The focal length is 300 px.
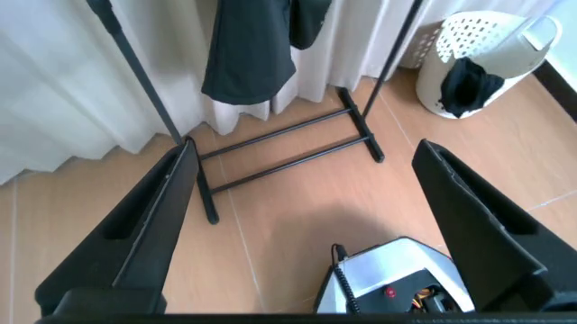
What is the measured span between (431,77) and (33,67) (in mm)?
1397

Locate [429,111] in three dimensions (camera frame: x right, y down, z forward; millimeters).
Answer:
(693, -250, 1423)

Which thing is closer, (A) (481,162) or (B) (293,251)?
(B) (293,251)

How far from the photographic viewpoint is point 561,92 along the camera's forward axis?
144.1 centimetres

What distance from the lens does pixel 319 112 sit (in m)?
1.399

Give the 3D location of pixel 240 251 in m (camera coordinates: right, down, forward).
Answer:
(-0.178, 0.341, 1.127)

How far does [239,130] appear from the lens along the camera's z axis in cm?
134.4

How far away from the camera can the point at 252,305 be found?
1048 mm

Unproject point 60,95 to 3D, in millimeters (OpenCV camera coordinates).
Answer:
(-695, -206, 896)

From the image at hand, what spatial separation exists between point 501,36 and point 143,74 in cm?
146.7

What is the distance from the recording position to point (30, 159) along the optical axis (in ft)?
3.676

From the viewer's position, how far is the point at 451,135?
137.0 cm

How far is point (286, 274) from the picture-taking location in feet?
3.602

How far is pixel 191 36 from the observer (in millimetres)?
840

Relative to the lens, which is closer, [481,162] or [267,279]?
[267,279]

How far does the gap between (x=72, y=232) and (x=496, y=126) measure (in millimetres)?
1914

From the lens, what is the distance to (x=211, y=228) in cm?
116.3

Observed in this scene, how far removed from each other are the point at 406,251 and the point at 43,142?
4.312 ft

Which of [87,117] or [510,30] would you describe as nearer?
[87,117]

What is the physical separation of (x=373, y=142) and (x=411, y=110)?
0.977 ft

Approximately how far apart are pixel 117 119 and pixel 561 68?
2010 mm
